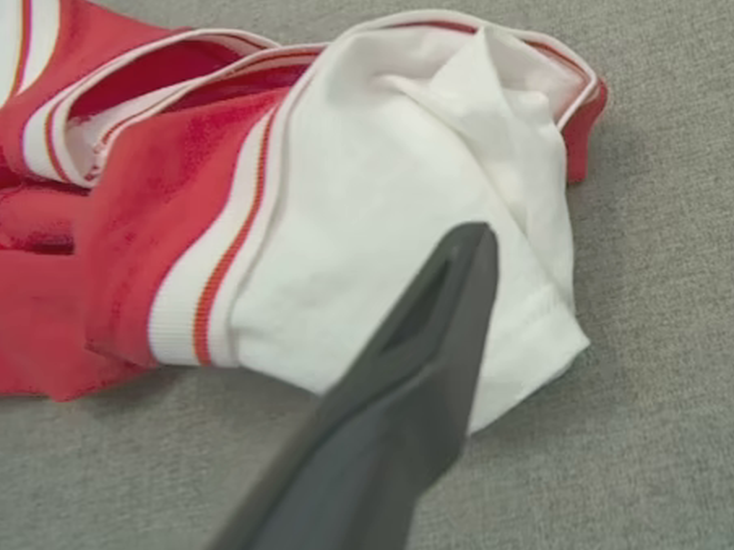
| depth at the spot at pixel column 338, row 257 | 0.19 m |
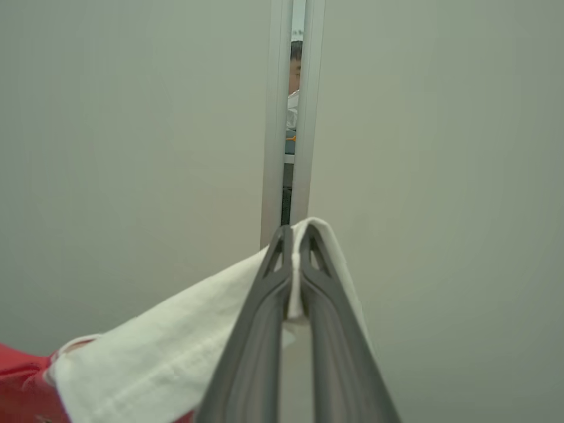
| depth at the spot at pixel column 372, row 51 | 0.49 m |
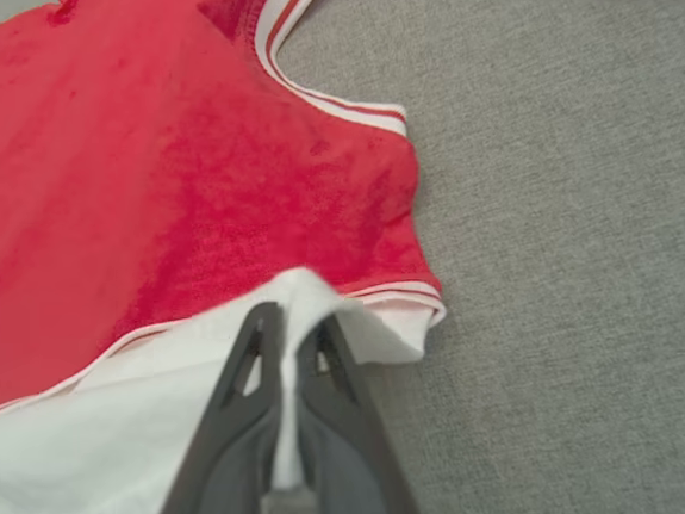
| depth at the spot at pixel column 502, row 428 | 0.18 m |
